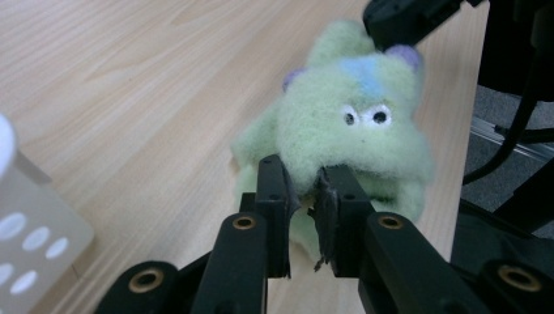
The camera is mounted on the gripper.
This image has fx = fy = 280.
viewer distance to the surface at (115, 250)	14 centimetres
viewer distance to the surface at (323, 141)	9 centimetres
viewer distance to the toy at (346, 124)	9 centimetres
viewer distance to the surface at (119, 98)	19 centimetres
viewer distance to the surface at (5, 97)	18 centimetres
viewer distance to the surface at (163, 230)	15 centimetres
